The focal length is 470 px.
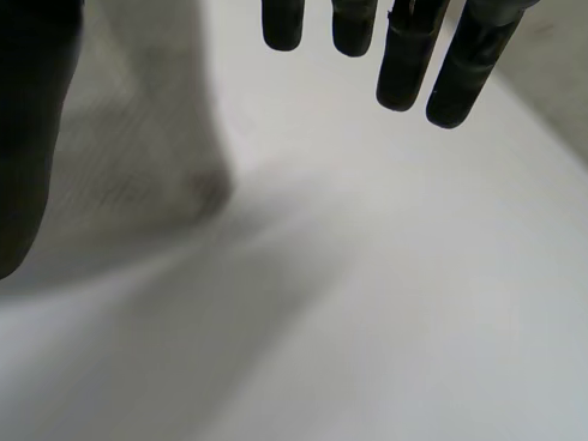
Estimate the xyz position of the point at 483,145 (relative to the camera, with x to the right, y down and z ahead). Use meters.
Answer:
(0.212, -0.085, 0.548)

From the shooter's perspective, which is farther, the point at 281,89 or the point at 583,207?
the point at 583,207

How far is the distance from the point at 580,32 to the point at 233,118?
0.484 metres

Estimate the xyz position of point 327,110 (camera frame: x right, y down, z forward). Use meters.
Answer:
(0.029, -0.098, 0.426)

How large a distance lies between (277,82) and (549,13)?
41.0cm

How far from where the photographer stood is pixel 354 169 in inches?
16.02

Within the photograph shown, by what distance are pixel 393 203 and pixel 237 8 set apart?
232 mm

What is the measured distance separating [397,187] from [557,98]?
356mm

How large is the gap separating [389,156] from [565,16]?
0.351 meters

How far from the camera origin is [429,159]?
47.4 cm

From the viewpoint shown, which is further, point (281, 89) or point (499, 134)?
point (499, 134)

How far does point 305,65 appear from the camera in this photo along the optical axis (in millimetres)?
444

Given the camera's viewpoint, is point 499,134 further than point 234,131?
Yes

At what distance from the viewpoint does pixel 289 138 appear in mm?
385

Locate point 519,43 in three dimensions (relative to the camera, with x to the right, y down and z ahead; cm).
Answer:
(29.6, -23.4, 64.2)

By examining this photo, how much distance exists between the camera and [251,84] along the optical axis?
0.396 m

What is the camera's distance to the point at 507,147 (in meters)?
0.574

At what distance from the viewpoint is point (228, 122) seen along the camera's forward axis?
36.0 cm

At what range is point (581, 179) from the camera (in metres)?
0.624

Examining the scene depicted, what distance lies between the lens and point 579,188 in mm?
608

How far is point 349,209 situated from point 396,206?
5.3 centimetres
